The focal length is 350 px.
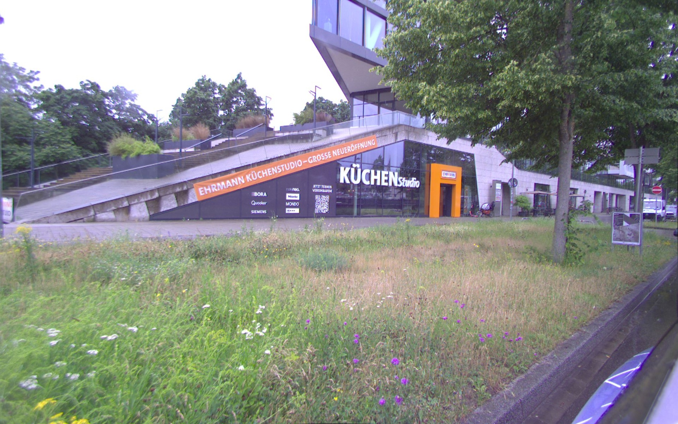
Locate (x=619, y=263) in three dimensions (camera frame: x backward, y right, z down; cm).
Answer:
(-749, 609, 113)

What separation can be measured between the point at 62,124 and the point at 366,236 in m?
38.6

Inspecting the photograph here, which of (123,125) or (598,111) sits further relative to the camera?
(123,125)

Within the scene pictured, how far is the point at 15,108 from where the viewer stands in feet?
110

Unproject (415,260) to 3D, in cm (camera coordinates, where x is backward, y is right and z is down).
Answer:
(-744, 172, 107)

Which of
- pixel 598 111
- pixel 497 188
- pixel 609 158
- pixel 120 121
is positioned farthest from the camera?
pixel 120 121

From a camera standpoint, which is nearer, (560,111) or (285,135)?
(560,111)

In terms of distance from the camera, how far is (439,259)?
23.5 feet

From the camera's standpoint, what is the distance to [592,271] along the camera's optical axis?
6514 mm

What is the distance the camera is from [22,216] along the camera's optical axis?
46.0ft

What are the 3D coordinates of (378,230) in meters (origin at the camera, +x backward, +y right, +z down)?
(-11.63, 1.47, 0.70)

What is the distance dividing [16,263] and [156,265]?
5.67 feet

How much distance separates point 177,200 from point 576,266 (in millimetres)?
14719

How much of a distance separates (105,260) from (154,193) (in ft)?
37.0

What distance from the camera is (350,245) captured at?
865cm

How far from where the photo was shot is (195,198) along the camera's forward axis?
1616 centimetres

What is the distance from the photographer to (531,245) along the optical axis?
9357mm

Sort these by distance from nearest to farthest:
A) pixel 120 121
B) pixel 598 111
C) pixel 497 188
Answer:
pixel 598 111, pixel 497 188, pixel 120 121

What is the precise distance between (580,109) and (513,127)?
1.31 meters

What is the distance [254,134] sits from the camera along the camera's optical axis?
94.6 ft

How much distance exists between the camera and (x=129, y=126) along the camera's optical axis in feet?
131

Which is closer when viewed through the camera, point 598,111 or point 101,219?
point 598,111

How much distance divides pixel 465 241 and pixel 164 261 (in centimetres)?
813
